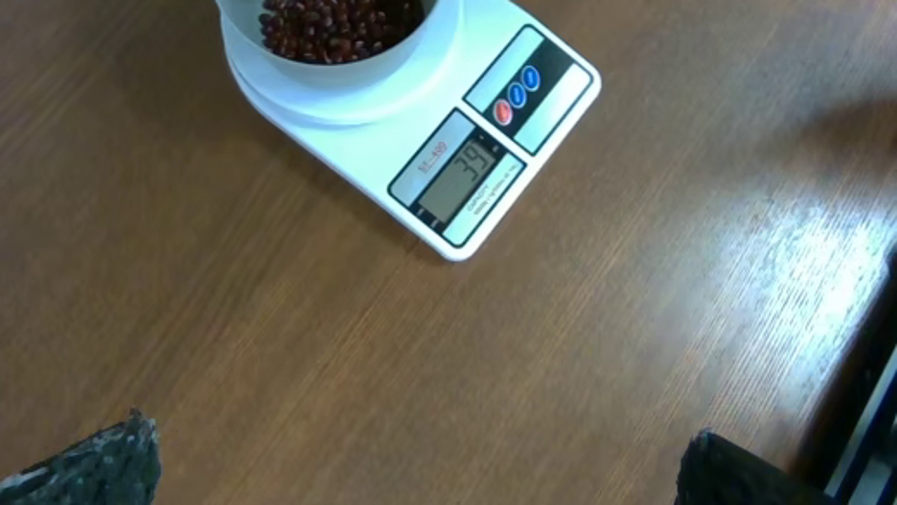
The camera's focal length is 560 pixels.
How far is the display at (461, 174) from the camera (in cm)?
34.3
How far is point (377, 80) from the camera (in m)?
0.31
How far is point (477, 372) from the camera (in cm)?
32.6
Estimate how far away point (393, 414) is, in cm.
32.0
